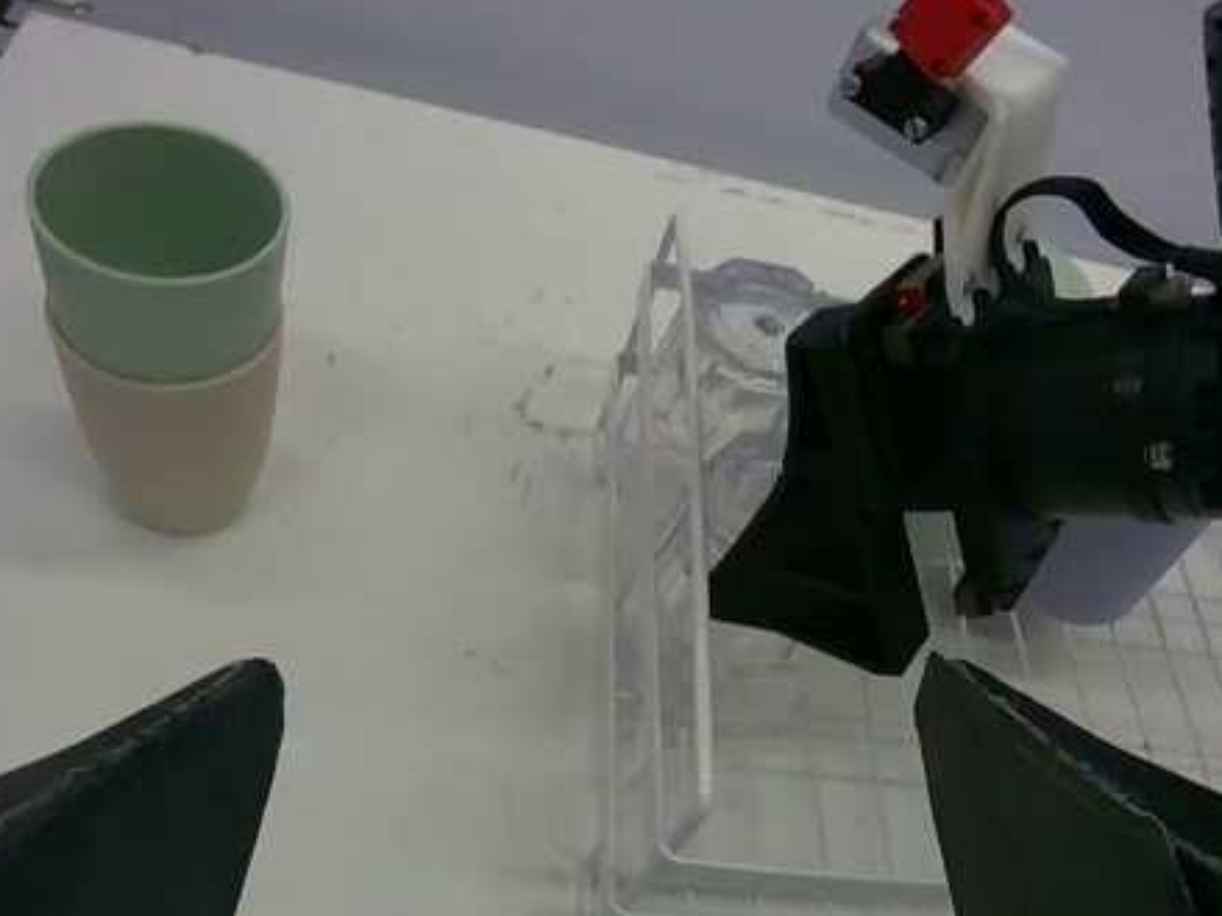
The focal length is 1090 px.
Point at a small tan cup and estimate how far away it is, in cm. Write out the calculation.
Position in the image: (176, 449)
Opposite edges: (79, 421), (268, 430)
Apparent size = √((268 − 79)² + (430 − 421)²) = 189 px
True size ≈ 6.5 cm
Distance from the camera = focal length × true size / apparent size = 1090 × 6.5 / 189 = 37.5 cm
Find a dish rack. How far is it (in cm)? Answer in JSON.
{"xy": [764, 806], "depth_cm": 44.3}
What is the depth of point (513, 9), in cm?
63.7
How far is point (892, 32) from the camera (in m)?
0.244
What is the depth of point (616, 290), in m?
0.599
